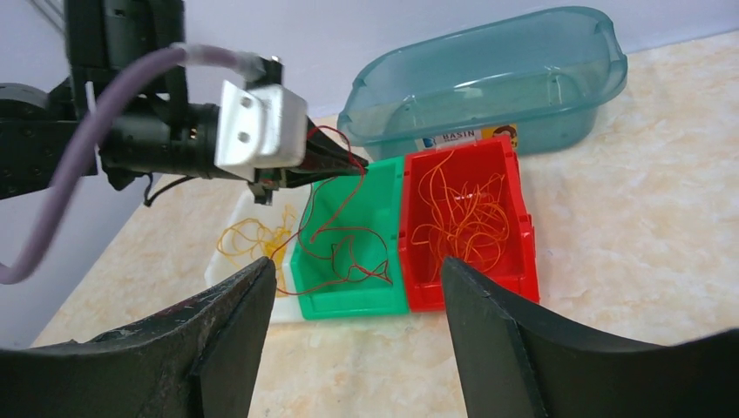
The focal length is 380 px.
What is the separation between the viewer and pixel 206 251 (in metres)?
0.612

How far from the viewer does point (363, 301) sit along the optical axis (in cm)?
38.9

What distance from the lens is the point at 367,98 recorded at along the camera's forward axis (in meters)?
0.626

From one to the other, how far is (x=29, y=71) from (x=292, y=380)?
0.761 meters

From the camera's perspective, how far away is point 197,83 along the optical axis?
807 millimetres

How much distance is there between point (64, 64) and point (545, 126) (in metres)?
0.894

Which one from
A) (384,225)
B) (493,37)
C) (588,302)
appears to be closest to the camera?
(588,302)

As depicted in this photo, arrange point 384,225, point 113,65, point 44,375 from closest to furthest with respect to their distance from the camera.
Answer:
point 44,375 < point 113,65 < point 384,225

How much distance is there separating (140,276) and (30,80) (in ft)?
1.426

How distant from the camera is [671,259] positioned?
34.2cm

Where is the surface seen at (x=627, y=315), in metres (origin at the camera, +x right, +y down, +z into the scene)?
(0.225, 0.091, 0.325)

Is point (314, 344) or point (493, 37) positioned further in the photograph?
point (493, 37)

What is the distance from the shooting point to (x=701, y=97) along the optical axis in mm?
450

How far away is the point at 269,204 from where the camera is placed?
1.131ft

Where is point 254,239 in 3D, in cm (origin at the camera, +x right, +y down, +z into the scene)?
(-15.9, 3.8, 51.6)

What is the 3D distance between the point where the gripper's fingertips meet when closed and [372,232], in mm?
345

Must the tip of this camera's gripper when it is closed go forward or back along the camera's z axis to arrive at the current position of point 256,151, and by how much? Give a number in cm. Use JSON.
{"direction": "forward", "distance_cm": 6.7}

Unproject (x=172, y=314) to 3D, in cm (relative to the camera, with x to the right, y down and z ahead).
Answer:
(-4.6, 2.4, 8.8)

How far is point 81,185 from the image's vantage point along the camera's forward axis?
75.3 cm

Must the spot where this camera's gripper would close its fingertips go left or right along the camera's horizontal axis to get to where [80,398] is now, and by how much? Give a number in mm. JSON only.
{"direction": "left", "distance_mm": 35}

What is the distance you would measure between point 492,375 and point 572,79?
58.5 centimetres

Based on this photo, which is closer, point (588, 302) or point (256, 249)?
point (588, 302)

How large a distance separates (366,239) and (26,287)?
63.3 cm

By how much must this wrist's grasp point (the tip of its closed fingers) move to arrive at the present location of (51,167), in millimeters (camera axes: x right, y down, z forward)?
(-196, -48, 85)

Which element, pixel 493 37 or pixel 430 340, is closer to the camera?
pixel 430 340

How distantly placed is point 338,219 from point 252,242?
123 millimetres

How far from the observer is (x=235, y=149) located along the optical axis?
0.220 meters
